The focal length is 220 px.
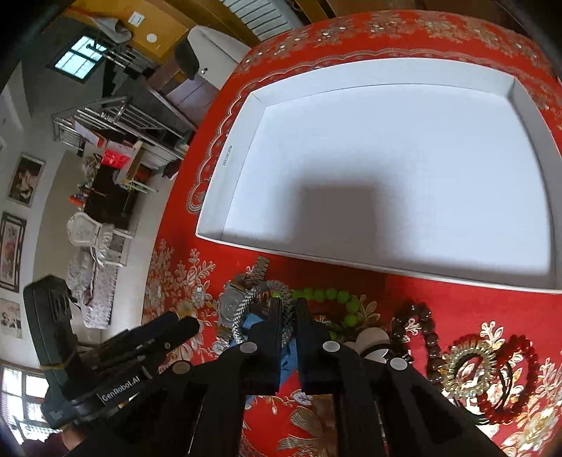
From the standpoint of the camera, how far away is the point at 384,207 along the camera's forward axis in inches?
5.85

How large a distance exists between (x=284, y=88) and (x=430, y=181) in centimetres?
20.5

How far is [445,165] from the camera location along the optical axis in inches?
4.95

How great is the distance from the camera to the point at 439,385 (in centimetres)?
9.6

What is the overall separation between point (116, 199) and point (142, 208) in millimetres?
538

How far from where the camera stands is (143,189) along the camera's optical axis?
2.369 meters

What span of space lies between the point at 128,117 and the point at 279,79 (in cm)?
202.3

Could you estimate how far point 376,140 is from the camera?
16.2 cm

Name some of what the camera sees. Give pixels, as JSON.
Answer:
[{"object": "grey braided bracelet", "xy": [246, 309]}]

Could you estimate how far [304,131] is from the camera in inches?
8.16

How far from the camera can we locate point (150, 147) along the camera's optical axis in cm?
191.0

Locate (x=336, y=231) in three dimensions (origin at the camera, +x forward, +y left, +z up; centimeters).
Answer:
(16.5, -4.2, 1.4)

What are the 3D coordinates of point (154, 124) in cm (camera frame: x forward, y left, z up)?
(162.1, 129.7, 125.5)

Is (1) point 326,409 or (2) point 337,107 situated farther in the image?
(2) point 337,107

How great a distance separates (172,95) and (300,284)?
1029mm

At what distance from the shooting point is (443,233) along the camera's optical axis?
0.121m

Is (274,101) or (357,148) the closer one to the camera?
(357,148)

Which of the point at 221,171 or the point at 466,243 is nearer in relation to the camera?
the point at 466,243
